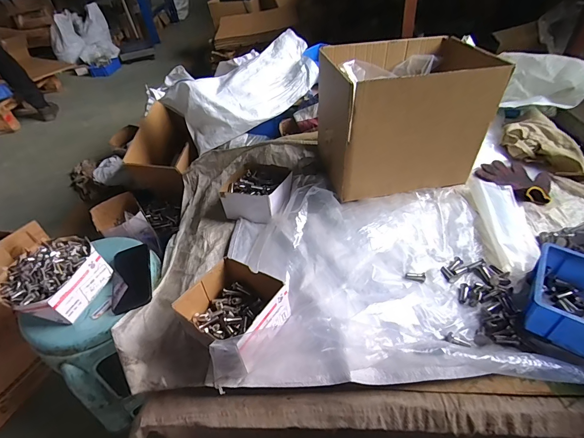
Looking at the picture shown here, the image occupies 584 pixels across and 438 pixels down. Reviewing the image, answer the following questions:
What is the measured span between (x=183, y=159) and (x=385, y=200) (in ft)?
2.04

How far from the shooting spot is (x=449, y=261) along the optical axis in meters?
0.67

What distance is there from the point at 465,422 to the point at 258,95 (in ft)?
3.10

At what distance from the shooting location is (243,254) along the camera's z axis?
0.70 m

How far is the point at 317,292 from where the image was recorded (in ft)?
1.95

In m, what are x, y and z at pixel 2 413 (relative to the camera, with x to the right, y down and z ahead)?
(-0.736, 0.494, 0.832)

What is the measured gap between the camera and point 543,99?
868 millimetres

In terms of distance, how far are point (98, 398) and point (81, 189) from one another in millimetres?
1184

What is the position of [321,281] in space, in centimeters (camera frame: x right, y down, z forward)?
(5.6, 11.7, 61.4)

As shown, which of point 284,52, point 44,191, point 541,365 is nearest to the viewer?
point 541,365

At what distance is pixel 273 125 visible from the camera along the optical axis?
1.06 meters

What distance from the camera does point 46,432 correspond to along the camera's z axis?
86.1 centimetres

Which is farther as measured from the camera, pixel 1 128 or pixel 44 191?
pixel 1 128

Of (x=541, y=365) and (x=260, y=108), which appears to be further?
(x=260, y=108)

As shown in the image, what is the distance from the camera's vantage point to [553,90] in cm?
89.3

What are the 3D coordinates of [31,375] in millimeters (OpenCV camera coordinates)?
(-694, 419, 874)

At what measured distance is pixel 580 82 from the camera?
0.81 meters

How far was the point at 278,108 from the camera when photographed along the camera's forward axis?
103.8 cm

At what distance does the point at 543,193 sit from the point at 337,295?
558 mm

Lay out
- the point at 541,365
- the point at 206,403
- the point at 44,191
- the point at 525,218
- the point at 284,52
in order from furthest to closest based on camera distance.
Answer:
the point at 44,191 > the point at 284,52 > the point at 525,218 > the point at 206,403 > the point at 541,365

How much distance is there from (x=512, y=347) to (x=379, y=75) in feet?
1.91

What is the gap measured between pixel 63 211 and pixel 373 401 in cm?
149.6
